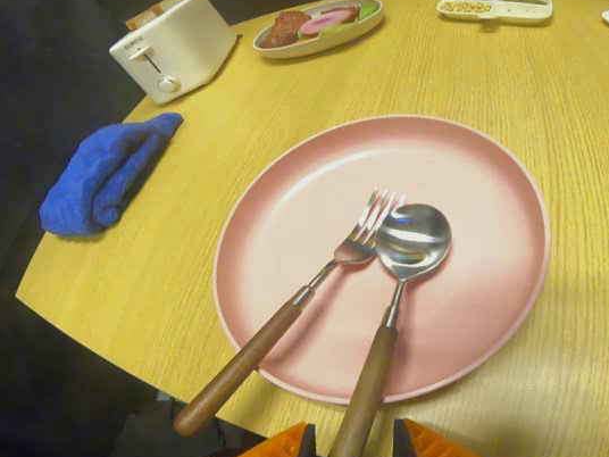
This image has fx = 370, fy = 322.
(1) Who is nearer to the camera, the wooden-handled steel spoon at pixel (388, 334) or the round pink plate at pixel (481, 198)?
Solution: The wooden-handled steel spoon, it seems.
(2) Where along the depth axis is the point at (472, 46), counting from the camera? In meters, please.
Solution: 0.330m from the camera.
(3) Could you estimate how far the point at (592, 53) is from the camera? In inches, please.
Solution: Around 10.1in.
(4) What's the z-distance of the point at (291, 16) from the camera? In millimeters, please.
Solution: Its depth is about 492mm.
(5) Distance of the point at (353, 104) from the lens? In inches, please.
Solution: About 13.3in from the camera.
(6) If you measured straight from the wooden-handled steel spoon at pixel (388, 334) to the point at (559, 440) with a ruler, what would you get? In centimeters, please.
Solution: Straight line: 11.6cm.
